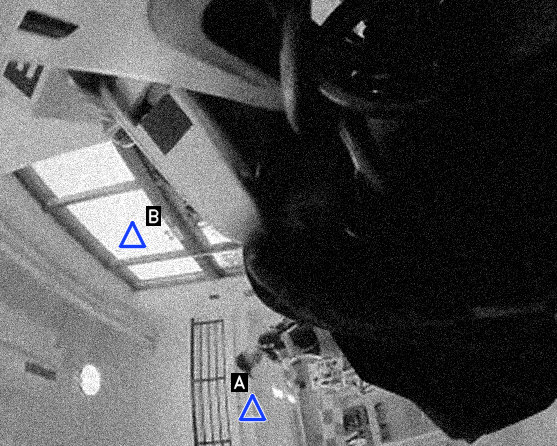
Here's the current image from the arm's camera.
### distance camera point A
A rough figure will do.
About 5.2m from the camera.

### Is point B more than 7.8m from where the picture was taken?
No

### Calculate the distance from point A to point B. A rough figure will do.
Somewhere around 3.7m.

